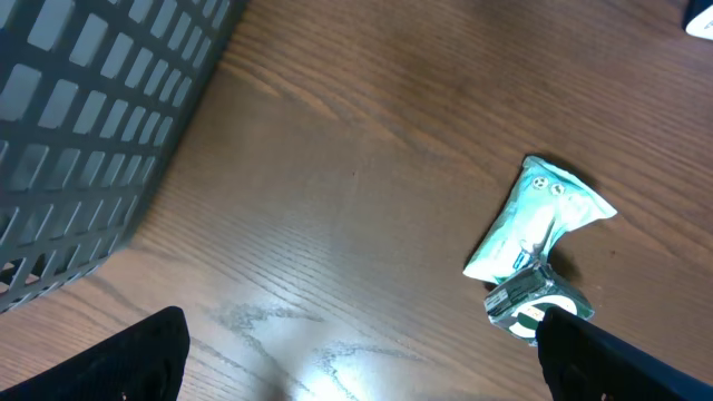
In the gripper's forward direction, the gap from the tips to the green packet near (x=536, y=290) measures 0.158 m.
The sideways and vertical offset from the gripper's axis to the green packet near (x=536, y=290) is 0.143 m to the right and 0.119 m down.
